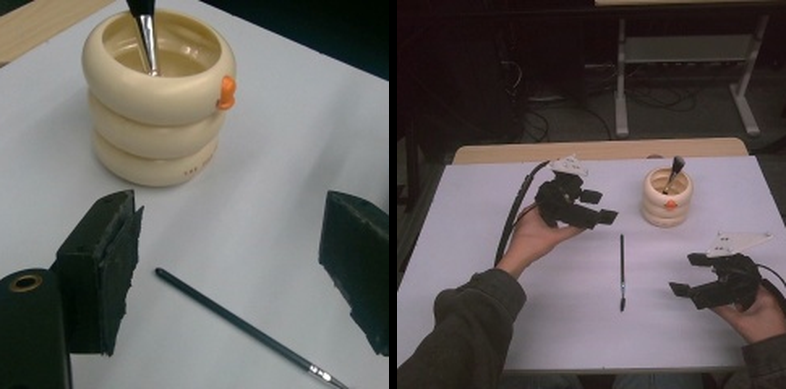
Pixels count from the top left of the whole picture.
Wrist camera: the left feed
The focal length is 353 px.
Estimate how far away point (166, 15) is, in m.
0.251
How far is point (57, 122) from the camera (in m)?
0.301
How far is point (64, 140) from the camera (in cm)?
29.1
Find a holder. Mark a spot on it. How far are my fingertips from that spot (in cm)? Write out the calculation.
Where the fingertips would meet: pixel (231, 214), depth ≈ 11.2 cm
Holder: pixel (159, 96), depth ≈ 20.5 cm
Ahead = object depth − fingertip depth = 20.5 − 11.2 = 9.3 cm
Right of the fingertips ≈ -3.3 cm
Down from the fingertips ≈ -6.3 cm
Straight-line distance = √(ahead² + right² + down²) = √(9.3² + (-3.3)² + (-6.3)²) = 11.7 cm
